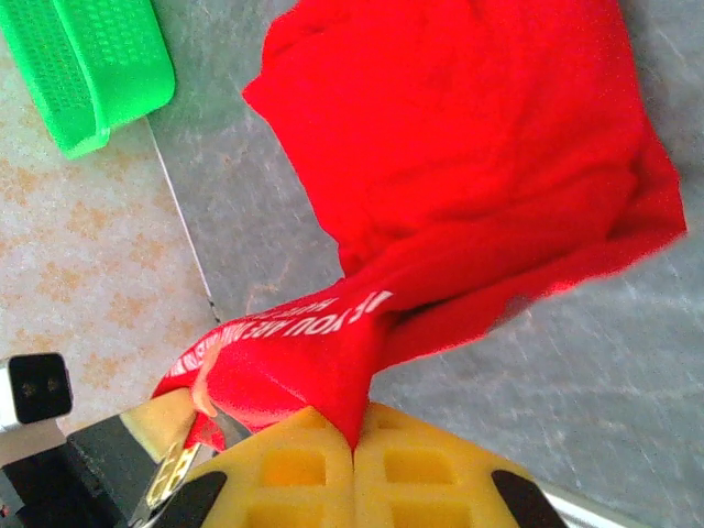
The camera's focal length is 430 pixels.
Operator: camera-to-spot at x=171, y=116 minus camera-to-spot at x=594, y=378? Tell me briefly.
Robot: Estimated 259 mm.
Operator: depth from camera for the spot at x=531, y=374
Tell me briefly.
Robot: Estimated at 280 mm.
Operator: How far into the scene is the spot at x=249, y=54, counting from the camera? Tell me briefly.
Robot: The camera is 364 mm from the spot at x=249, y=54.
